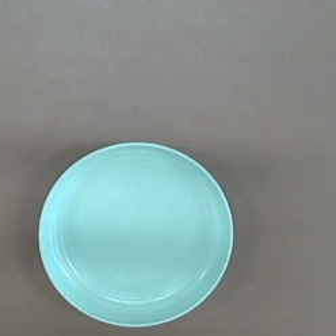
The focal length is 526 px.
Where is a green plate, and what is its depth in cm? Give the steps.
Position in the image: (137, 235)
Endpoints: (38, 235), (233, 235)
Apparent size = 233 - 38 = 195 px
Actual size ~ 20.0 cm
Depth = focal length * actual size / apparent size = 526 * 20.0 / 195 = 53.9 cm
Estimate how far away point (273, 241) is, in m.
0.562
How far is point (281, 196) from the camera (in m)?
0.550
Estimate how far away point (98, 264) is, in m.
0.566
